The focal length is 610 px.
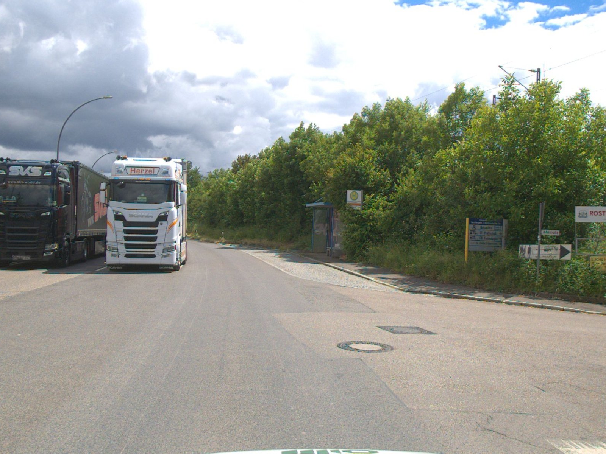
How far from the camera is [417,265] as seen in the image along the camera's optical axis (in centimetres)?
2284

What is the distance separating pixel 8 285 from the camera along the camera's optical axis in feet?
52.3

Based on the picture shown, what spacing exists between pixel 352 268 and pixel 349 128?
12348 millimetres

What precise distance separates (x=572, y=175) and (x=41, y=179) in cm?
1840

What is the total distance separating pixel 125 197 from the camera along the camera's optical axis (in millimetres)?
22396

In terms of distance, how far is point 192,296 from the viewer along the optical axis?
1416 centimetres

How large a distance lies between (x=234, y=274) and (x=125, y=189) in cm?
539

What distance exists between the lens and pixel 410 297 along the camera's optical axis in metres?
16.1

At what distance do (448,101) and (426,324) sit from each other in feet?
55.3

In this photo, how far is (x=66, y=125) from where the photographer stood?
140ft

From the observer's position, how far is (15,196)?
2274 centimetres

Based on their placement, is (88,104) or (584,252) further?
(88,104)

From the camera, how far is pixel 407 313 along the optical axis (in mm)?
12349

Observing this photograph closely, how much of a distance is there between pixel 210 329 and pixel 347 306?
169 inches

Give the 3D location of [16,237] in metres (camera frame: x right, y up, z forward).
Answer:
(-10.24, -0.35, 21.76)

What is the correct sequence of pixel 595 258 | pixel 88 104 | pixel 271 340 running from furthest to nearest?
pixel 88 104 > pixel 595 258 > pixel 271 340

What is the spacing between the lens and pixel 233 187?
2542 inches

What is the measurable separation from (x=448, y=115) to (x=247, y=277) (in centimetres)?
1165

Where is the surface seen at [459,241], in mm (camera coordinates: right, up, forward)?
(5713, -521, 22318)

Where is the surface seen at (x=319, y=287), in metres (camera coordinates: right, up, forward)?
(0.48, -1.64, 17.50)

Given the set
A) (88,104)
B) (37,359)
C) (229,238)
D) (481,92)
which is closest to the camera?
(37,359)

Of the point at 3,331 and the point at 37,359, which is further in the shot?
the point at 3,331

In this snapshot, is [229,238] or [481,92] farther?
[229,238]
